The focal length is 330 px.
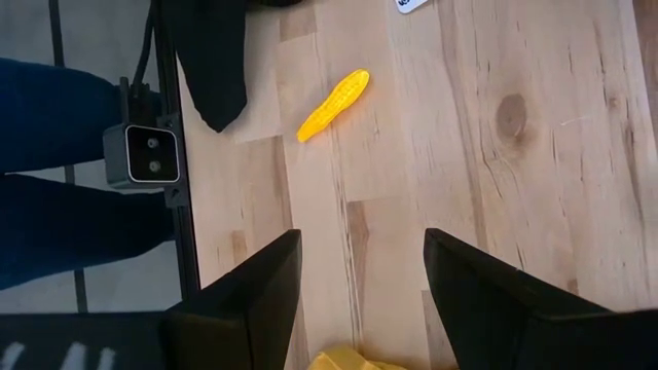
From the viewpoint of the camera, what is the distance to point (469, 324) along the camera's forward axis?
77mm

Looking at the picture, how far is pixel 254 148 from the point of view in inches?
10.27

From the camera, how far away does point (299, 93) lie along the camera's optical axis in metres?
0.25

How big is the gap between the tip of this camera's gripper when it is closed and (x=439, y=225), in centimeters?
11.8

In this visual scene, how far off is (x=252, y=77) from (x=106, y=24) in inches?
66.18

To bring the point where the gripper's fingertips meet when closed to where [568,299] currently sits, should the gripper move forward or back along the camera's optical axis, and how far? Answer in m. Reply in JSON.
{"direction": "back", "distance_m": 0.048}

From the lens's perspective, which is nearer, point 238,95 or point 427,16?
point 427,16

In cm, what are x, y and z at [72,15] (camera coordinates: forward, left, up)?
(156.0, 124.6, 80.0)

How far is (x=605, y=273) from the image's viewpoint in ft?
0.60

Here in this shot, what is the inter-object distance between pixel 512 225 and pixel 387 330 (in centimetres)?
10.6

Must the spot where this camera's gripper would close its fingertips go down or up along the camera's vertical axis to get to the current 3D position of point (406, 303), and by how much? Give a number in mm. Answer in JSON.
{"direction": "down", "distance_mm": 60}

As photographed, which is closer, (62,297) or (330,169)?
(330,169)

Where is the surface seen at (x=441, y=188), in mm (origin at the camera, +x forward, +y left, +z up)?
(213, -67, -2)

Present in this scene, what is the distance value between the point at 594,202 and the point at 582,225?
14mm

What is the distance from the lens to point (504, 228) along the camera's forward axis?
200 millimetres

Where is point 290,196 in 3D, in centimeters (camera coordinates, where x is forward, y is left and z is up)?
(25.0, 3.4, -0.9)

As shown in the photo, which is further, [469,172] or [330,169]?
[330,169]

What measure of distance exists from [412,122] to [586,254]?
125 mm

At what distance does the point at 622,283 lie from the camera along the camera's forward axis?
180 millimetres

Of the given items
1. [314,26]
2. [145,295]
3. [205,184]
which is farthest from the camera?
[145,295]

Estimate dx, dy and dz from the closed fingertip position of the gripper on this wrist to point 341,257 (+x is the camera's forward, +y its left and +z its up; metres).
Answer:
(0.128, 0.006, -0.033)

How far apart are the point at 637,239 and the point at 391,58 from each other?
17.6 cm

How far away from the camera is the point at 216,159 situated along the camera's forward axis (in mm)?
274

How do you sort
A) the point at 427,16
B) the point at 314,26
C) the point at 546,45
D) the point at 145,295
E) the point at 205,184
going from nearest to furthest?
the point at 546,45
the point at 427,16
the point at 314,26
the point at 205,184
the point at 145,295

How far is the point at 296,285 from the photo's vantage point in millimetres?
95

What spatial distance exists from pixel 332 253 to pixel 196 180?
0.13 metres

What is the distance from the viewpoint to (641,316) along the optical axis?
0.04 metres
